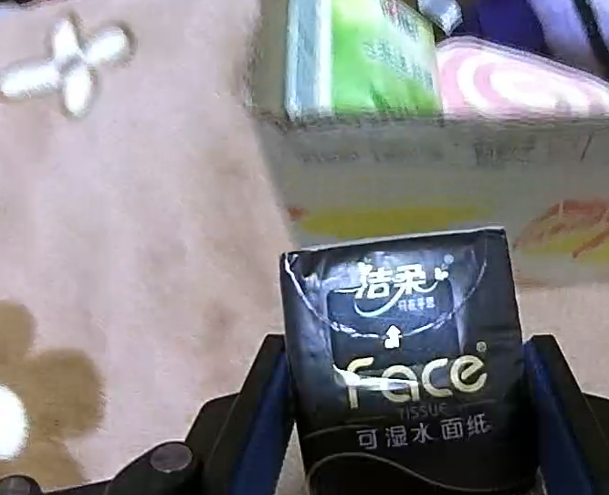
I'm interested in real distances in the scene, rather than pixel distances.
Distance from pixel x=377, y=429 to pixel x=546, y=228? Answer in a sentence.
From pixel x=546, y=228 to pixel x=377, y=429 it is 0.101 meters.
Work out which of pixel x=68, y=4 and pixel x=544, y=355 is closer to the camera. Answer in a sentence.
Of pixel x=544, y=355 and pixel x=68, y=4, the one nearer the lens is pixel x=544, y=355.
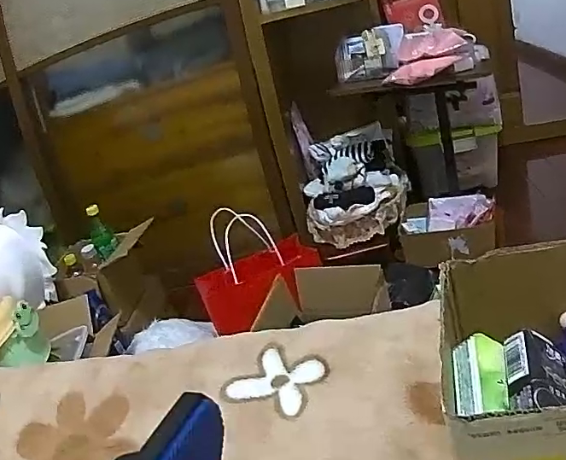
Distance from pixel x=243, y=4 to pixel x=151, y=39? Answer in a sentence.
From pixel x=151, y=39 to pixel x=243, y=4 it is 0.317 meters.
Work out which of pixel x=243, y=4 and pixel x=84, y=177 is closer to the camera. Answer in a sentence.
Of pixel x=84, y=177 and pixel x=243, y=4, the one nearer the lens is pixel x=243, y=4.
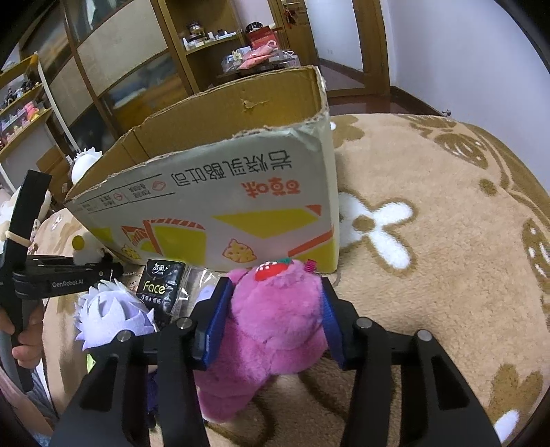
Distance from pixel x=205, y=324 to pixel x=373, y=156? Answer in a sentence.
From pixel x=373, y=156 to pixel x=205, y=324 it is 0.228 meters.
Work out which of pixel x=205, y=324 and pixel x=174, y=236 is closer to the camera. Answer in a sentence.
Of pixel x=174, y=236 and pixel x=205, y=324, the one nearer the lens is pixel x=205, y=324.
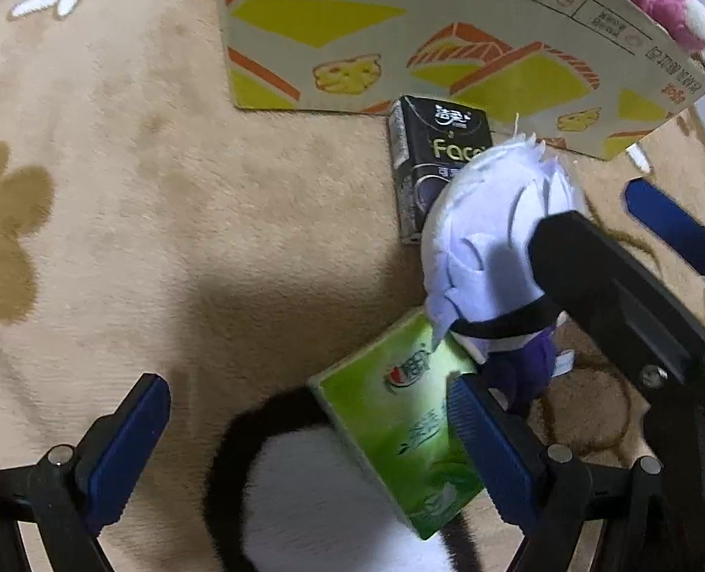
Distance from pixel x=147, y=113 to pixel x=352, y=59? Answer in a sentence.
From pixel x=352, y=59 to pixel x=147, y=113 it is 0.099 meters.
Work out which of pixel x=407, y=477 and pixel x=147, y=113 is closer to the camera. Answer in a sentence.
Of pixel x=147, y=113 and pixel x=407, y=477, the one nearer the lens is pixel x=407, y=477.
